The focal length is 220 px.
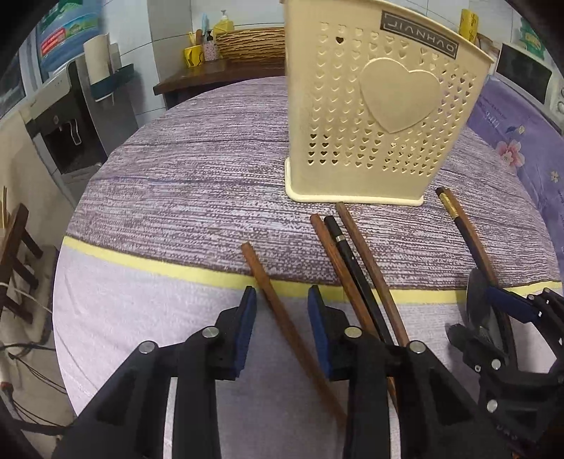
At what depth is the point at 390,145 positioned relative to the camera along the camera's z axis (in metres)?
0.127

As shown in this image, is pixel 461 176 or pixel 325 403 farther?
pixel 461 176

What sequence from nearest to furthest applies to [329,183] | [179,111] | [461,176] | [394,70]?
[394,70] < [329,183] < [461,176] < [179,111]

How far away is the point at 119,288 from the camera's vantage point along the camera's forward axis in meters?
0.128

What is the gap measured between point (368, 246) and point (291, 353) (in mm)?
92

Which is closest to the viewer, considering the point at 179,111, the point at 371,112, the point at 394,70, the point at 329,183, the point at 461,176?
the point at 394,70

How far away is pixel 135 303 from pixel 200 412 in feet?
0.388

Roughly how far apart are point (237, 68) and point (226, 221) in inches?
26.17

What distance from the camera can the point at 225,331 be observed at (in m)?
0.077

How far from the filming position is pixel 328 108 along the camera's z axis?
10.9 centimetres

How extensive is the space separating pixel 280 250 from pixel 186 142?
196 millimetres

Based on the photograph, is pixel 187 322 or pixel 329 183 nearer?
pixel 187 322

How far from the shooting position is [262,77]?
1.778 feet

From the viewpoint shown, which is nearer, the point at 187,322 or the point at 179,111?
the point at 187,322

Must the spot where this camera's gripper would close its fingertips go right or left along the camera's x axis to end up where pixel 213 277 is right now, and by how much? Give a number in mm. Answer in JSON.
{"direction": "left", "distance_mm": 46}

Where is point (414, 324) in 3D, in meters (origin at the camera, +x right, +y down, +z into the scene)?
(0.087, 0.058, 0.115)

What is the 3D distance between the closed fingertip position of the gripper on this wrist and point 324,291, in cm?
2.6

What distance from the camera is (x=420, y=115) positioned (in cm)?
10.2

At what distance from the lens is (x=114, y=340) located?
0.105 metres

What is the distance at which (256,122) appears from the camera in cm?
25.8

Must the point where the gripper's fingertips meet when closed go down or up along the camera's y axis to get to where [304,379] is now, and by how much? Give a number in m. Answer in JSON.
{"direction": "down", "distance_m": 0.044}

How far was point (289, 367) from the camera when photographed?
0.105 metres

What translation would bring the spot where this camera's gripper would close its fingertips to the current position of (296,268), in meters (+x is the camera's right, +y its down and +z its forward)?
(0.010, -0.014, 0.011)

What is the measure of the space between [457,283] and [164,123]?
1.408 ft

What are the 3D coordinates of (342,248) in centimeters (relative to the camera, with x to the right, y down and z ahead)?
(4.0, 0.8, 14.3)

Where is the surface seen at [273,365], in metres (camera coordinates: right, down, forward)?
(-0.005, 0.072, 0.106)

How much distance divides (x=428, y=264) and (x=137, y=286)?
0.727ft
